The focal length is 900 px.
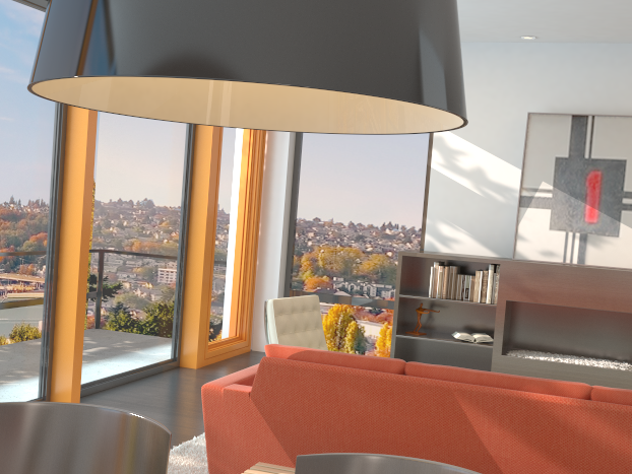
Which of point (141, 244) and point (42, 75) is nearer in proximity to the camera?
point (42, 75)

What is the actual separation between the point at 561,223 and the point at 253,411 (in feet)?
15.5

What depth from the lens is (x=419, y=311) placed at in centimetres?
818

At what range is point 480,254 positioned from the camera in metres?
8.53

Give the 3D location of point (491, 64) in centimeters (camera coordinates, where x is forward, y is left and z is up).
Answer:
(849, -163, 161)

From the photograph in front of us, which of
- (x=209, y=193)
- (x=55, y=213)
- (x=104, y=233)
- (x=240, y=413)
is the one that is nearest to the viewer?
(x=240, y=413)

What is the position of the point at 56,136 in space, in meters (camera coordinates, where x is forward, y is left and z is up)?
(5.95, 1.73, 0.67)

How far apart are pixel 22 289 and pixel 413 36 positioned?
203 inches

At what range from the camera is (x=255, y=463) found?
412cm

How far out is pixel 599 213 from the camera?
7.93 m

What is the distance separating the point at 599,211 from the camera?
26.0ft

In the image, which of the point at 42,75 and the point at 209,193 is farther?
the point at 209,193

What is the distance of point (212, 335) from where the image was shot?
331 inches

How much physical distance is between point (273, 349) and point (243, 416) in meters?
0.34

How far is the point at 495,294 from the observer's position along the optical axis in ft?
25.9

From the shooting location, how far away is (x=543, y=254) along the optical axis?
800 centimetres

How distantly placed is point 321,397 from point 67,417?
1919 millimetres

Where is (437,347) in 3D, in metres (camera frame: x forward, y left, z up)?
(8.51, -1.14, -1.04)

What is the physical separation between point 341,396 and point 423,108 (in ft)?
8.98

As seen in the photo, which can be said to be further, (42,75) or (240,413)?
(240,413)

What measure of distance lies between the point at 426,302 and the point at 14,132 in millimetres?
4370

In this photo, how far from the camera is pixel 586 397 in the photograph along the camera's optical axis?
12.0 ft

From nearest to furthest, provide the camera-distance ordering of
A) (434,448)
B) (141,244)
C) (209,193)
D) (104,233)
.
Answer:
(434,448) < (104,233) < (141,244) < (209,193)
